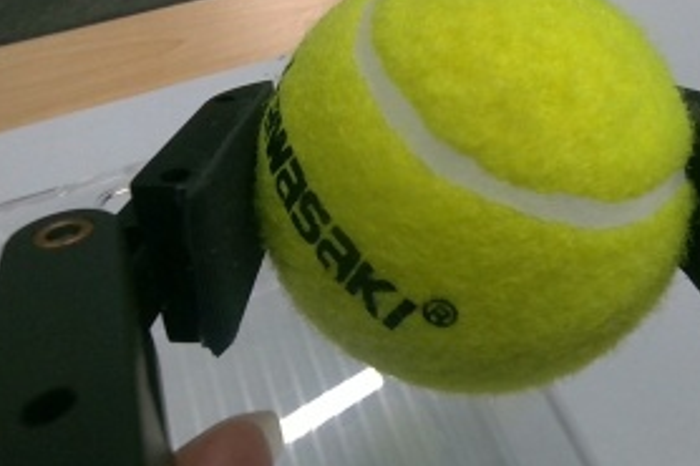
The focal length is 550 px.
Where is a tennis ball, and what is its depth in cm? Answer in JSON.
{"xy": [474, 192], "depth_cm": 6.9}
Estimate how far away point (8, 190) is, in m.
0.276
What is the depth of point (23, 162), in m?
0.286
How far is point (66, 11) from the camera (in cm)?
128.0
